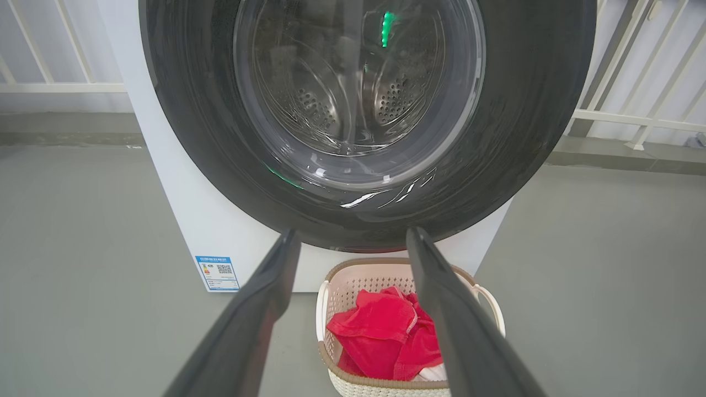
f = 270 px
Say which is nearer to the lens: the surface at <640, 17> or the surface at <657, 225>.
The surface at <657, 225> is nearer.

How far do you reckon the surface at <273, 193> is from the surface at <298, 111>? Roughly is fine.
It's about 5 inches.

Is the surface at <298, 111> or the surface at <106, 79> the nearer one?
The surface at <298, 111>, by the look of it.

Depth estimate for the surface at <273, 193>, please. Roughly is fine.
About 15 inches from the camera.

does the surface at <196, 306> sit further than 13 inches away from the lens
Yes.

